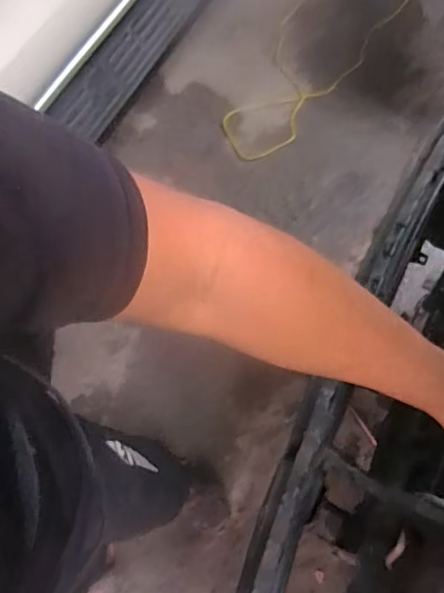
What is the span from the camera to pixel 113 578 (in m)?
1.183

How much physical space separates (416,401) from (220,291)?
0.611ft

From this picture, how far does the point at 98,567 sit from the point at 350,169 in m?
1.371

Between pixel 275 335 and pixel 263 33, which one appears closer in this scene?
pixel 275 335

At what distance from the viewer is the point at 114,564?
47.08 inches

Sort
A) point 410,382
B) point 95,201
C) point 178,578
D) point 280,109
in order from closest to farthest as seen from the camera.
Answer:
point 95,201
point 410,382
point 178,578
point 280,109

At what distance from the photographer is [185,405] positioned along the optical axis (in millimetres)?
1378

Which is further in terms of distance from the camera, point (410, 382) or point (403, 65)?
point (403, 65)

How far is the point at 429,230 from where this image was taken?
3.750 feet

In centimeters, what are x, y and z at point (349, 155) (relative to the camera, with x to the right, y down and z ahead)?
(42.4, -45.4, 172.5)

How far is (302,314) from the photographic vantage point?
0.313 m

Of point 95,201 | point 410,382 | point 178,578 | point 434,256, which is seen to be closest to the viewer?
point 95,201

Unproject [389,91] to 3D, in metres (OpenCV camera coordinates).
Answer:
(0.568, -0.674, 1.770)

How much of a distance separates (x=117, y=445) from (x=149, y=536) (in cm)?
70.0

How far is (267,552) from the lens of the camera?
0.638 m

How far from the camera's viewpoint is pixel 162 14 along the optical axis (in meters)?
1.467

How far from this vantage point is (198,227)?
0.287 metres

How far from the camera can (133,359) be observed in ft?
4.696

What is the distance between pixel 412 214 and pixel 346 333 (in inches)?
24.86

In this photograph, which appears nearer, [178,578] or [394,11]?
[178,578]

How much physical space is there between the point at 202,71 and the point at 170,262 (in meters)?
1.869

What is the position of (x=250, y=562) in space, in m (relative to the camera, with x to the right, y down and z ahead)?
(0.040, 0.364, 0.667)

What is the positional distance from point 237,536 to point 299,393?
1.280 feet
